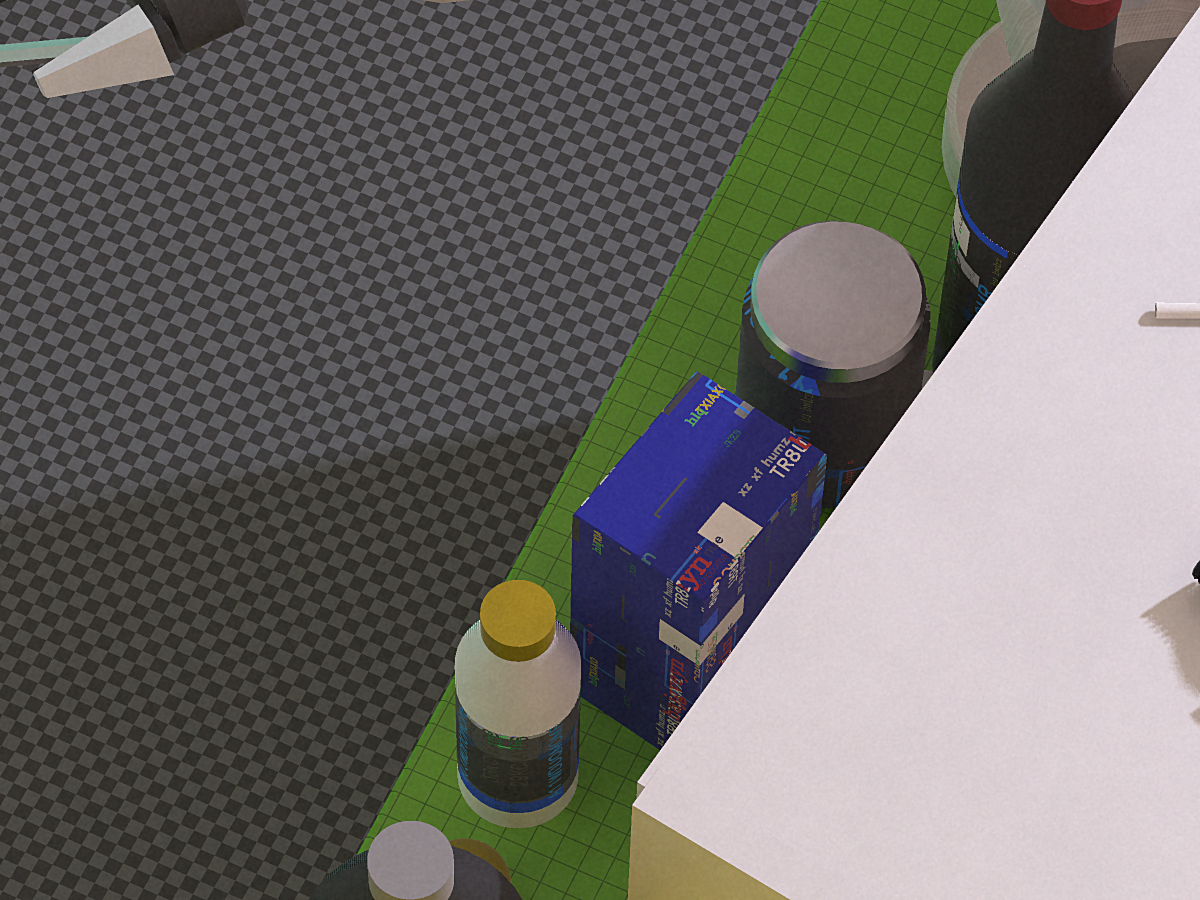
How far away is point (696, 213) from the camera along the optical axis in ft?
9.805

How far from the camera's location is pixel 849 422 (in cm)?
201.0

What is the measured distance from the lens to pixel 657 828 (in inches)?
66.34

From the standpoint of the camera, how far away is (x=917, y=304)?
1991mm

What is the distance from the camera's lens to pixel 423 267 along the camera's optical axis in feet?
9.730

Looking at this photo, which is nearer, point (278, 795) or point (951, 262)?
point (951, 262)

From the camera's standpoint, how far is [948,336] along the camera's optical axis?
81.33 inches

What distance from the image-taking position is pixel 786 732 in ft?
5.570

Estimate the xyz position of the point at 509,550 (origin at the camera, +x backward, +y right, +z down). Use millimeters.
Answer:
(-2868, -54, 60)

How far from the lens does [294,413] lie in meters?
2.913

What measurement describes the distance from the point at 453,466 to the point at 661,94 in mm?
301

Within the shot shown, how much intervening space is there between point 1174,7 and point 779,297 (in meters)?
0.209

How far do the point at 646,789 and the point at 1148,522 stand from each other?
0.701ft

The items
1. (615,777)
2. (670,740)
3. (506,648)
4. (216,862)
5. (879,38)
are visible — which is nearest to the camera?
(670,740)

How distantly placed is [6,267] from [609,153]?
1.261 ft

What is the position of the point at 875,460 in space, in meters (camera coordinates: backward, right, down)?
(-1.753, 0.101, 0.004)

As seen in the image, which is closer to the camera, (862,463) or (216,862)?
(862,463)
